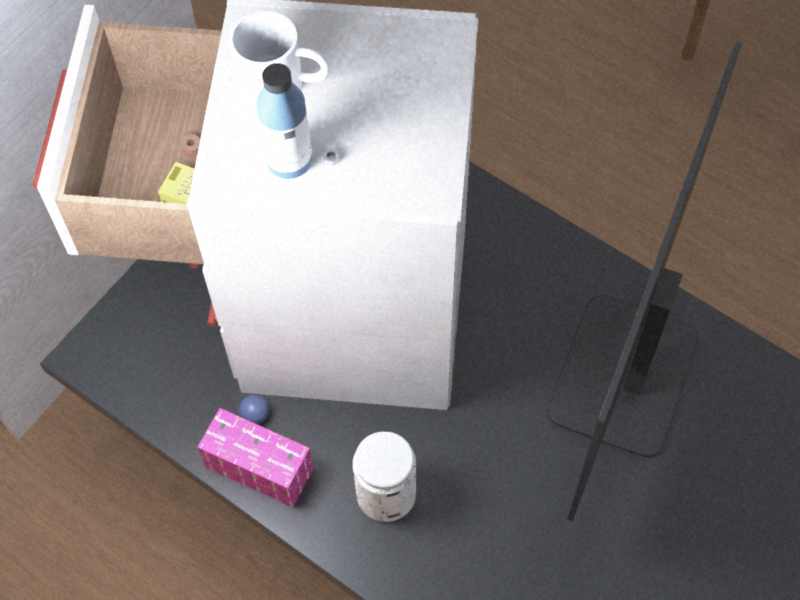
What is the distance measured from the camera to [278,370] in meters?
1.88

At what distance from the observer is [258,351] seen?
182.5cm

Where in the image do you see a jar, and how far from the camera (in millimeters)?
[385, 476], 1750 millimeters

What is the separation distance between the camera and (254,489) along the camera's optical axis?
1886 millimetres

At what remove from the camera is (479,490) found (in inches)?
74.24

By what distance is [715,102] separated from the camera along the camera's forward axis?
1.64 meters

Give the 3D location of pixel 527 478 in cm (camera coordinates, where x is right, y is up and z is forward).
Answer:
(17.7, -24.8, 189.3)

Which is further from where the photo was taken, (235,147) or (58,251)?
(58,251)

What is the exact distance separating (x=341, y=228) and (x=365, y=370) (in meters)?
0.38

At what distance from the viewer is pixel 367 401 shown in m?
1.94

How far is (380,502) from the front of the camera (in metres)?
1.79

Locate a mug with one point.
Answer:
(268,45)

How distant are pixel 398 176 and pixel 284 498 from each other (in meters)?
0.56

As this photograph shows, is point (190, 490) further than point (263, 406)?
Yes

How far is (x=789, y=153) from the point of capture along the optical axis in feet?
9.77

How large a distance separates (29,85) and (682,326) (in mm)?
1052

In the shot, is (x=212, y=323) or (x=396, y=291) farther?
(x=212, y=323)

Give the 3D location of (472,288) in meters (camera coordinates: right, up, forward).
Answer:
(0.108, 0.017, 2.031)

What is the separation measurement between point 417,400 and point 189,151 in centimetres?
48.4
